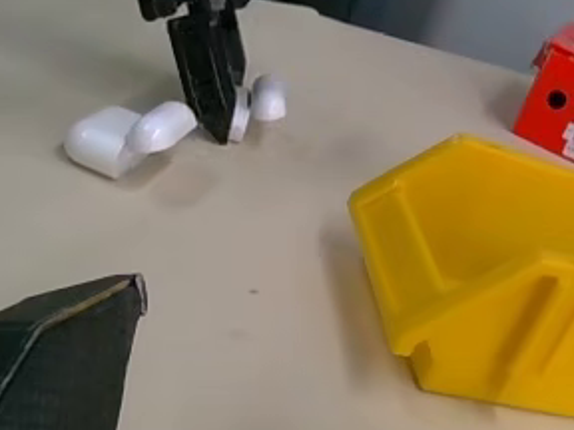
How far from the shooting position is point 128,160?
398 mm

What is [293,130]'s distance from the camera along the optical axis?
53.1cm

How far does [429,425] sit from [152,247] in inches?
5.79

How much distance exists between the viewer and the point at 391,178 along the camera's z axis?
1.296 ft

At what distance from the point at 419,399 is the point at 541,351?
0.185 feet

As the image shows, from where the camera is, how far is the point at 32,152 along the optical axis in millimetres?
404

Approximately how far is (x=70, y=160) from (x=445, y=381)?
0.707 ft

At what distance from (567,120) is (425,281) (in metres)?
0.440

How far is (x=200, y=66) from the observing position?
44.4cm

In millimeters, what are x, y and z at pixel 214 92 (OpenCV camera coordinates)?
(-39, -69, 452)

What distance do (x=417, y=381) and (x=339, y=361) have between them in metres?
0.035

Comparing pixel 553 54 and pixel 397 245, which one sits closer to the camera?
pixel 397 245

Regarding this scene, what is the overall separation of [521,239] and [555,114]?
0.321m

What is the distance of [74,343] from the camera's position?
82mm

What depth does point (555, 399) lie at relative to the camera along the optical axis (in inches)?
13.44

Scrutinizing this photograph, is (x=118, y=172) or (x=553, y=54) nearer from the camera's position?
(x=118, y=172)

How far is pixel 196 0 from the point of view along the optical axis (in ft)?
1.389

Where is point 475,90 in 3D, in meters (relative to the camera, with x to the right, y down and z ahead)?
(0.195, -0.129, 0.796)

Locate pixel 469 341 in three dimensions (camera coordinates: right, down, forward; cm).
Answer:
(7.6, 5.2, 31.9)

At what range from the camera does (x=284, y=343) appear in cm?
33.7
